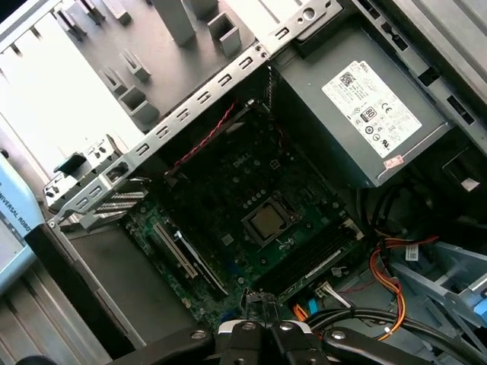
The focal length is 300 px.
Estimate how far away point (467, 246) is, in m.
0.292
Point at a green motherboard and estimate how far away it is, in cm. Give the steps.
Location: (247, 217)
Edge pixels: (171, 287), (318, 172)
Size in pixels = √((318 - 171)² + (287 - 172)²) = 187 px
Actual size ≈ 24.7 cm
Depth = focal length × actual size / size in pixels = 300 × 24.7 / 187 = 39.6 cm
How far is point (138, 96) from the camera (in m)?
0.400
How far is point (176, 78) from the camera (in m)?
0.421
